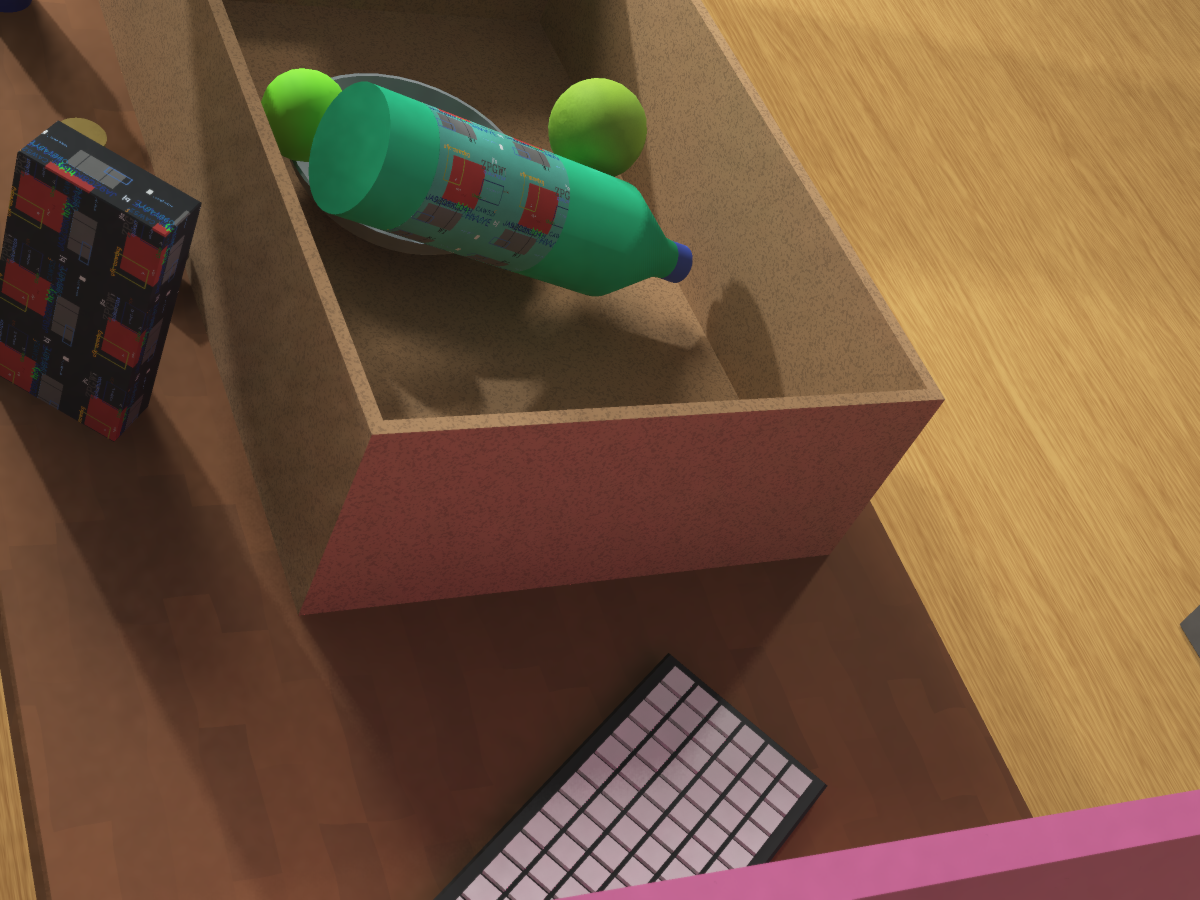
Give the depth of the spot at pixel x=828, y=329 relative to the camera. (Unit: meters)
1.2 meters from the camera.
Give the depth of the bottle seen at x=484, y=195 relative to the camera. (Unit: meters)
1.1 meters from the camera.
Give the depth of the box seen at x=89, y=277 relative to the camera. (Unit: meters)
1.0 meters from the camera.
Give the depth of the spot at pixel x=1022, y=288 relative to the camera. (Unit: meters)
2.8 meters from the camera.
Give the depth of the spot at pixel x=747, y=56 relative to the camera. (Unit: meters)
3.0 meters from the camera.
